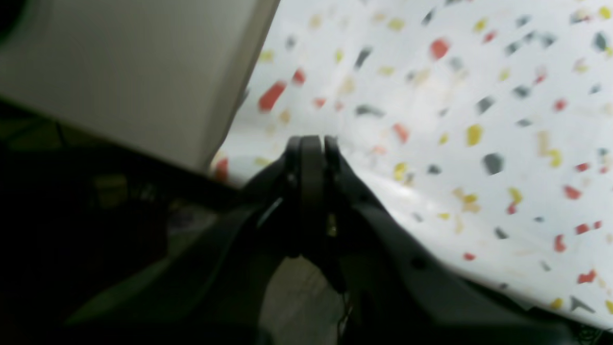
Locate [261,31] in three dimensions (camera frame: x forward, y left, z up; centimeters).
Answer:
(18.0, 2.9, 9.0)

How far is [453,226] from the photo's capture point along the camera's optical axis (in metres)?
0.185

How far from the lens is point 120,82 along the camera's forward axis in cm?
18.2

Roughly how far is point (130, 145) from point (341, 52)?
0.491 ft

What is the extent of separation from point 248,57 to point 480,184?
175 millimetres

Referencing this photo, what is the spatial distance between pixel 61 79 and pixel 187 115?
0.273 feet

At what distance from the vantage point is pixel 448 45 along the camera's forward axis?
18.0cm

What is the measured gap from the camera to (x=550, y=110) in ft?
0.605

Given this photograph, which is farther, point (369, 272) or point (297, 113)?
point (297, 113)

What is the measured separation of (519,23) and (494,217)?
12.7 centimetres

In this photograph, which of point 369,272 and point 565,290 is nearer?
point 369,272

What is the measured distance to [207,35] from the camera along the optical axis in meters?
0.180

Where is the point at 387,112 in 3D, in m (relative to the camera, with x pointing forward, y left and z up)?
(0.184, -0.052, 0.039)

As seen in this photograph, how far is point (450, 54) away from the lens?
0.593ft

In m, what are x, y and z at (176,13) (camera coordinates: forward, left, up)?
(0.178, 0.082, 0.100)

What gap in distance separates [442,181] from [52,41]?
0.267 meters

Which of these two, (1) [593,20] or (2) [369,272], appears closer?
(2) [369,272]

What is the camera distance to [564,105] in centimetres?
18.4

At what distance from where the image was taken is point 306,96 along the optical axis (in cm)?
17.8

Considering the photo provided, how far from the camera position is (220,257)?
6.5 centimetres

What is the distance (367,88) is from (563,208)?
0.521 ft
